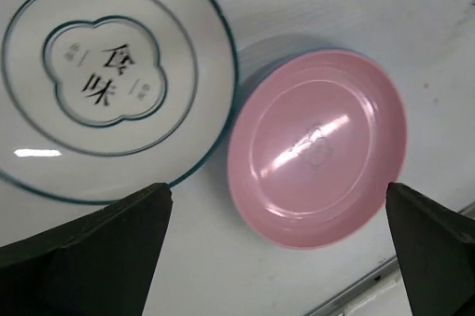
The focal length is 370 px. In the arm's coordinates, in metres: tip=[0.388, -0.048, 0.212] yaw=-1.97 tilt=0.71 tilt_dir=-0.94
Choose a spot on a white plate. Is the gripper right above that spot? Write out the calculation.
White plate: at (100, 62)
Spot straight below the gripper: (194, 111)
Error right in the image: about -0.068 m
Error up in the image: about 0.045 m
Image right, in the arm's axes = (cos(yaw), sin(yaw)) = (cos(-1.97), sin(-1.97)) = (-0.389, -0.921)
Image up, in the arm's axes = (-sin(yaw), cos(yaw)) = (0.921, -0.389)
Move = error right * image right + error up * image up = -0.068 * (-0.389, -0.921) + 0.045 * (0.921, -0.389) = (0.068, 0.045) m
New position = tip + move = (0.388, -0.048) + (0.068, 0.045) = (0.456, -0.003) m
Length of the move = sqrt(0.068^2 + 0.045^2) = 0.082 m
Lined up (within 0.02 m)? 0.082 >= 0.02, so no
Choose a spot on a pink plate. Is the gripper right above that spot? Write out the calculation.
Pink plate: at (317, 147)
Spot straight below the gripper: (194, 111)
Error right in the image: about 0.118 m
Error up in the image: about -0.045 m
Image right, in the arm's axes = (cos(yaw), sin(yaw)) = (cos(-1.97), sin(-1.97)) = (-0.389, -0.921)
Image up, in the arm's axes = (-sin(yaw), cos(yaw)) = (0.921, -0.389)
Move = error right * image right + error up * image up = 0.118 * (-0.389, -0.921) + (-0.045) * (0.921, -0.389) = (-0.087, -0.091) m
New position = tip + move = (0.388, -0.048) + (-0.087, -0.091) = (0.301, -0.139) m
Length of the move = sqrt((-0.087)^2 + (-0.091)^2) = 0.126 m
Lined up (within 0.02 m)? 0.126 >= 0.02, so no
